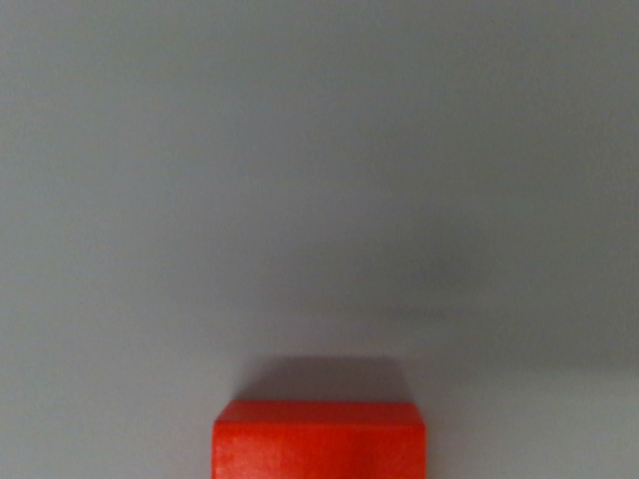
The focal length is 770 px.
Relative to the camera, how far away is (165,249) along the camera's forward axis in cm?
17.6

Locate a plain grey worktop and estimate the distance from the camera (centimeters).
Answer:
(327, 140), 17.4 centimeters

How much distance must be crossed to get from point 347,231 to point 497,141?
0.039m

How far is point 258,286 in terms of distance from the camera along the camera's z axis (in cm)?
17.5

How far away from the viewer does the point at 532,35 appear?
172 mm

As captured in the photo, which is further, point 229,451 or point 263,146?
point 263,146

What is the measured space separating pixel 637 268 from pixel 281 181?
0.269 ft

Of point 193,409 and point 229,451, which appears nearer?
point 229,451

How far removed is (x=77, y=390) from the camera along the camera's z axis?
0.177m

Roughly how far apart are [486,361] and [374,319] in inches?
1.06

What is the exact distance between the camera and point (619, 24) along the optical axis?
0.561 ft

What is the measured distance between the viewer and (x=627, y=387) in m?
0.172

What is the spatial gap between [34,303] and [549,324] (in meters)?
0.117

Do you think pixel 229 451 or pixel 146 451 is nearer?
pixel 229 451

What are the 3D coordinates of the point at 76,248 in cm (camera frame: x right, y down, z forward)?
(-5.5, 0.2, 17.7)

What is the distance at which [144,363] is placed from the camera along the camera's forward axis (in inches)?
6.94

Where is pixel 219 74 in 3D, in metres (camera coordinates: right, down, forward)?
(-0.022, -0.037, 0.175)

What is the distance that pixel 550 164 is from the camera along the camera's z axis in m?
0.172
